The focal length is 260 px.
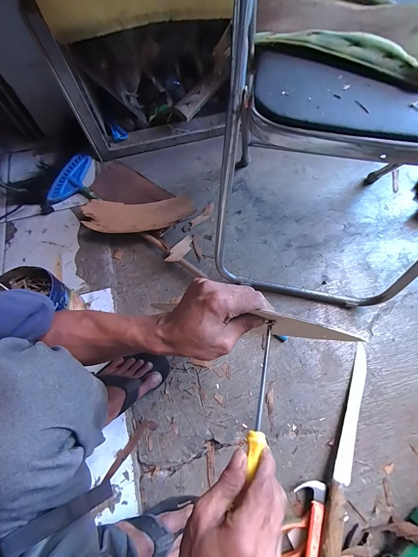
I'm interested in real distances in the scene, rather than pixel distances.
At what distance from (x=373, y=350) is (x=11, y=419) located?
699mm

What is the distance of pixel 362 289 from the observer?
688 millimetres

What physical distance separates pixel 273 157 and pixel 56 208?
0.71 m

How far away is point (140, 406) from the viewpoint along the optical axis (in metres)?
0.61

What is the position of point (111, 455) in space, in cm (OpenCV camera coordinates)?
(-21.0, 38.0, 55.6)

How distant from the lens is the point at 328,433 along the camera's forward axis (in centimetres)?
56.2

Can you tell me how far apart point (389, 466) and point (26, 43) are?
127.4 cm

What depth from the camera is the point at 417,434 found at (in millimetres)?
554

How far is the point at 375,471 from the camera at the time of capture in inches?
21.04

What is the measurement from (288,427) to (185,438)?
0.23 meters

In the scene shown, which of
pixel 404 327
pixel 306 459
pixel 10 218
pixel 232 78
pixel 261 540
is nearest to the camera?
pixel 261 540

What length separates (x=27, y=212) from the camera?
2.561 feet

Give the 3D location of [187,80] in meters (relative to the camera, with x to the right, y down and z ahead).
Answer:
(-0.078, -0.705, 0.920)

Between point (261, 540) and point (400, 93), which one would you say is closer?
point (261, 540)

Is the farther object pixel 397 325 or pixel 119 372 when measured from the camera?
pixel 397 325

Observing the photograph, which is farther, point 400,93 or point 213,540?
point 400,93

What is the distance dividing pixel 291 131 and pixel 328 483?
0.64 metres

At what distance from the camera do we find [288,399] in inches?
23.28

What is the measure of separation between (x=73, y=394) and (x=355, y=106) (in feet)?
1.50

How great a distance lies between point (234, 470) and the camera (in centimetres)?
26.1

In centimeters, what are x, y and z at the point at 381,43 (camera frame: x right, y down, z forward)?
(21.8, -29.7, 32.6)

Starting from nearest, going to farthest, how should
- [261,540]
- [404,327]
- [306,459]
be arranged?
1. [261,540]
2. [306,459]
3. [404,327]

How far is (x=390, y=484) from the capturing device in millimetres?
526
